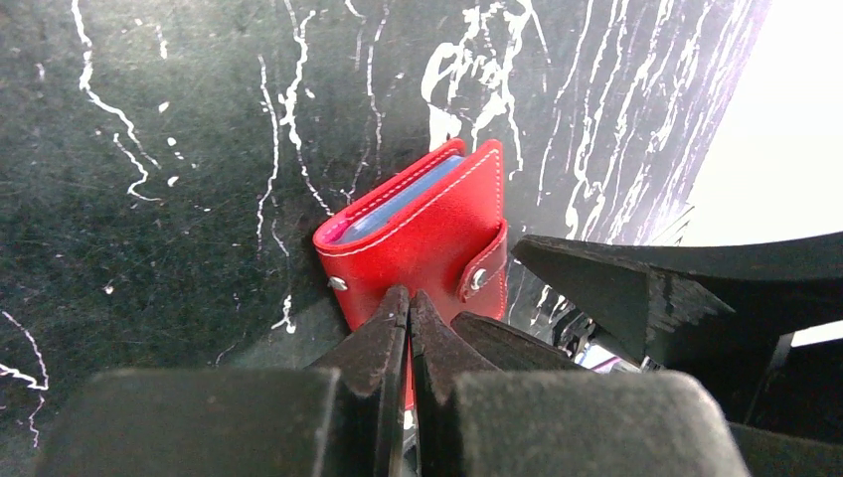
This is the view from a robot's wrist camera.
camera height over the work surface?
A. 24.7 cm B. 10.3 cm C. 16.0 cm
B
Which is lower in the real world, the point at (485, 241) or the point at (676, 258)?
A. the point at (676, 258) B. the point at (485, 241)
B
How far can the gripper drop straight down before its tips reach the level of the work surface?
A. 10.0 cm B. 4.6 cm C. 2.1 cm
C
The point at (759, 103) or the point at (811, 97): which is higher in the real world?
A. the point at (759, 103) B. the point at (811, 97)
B
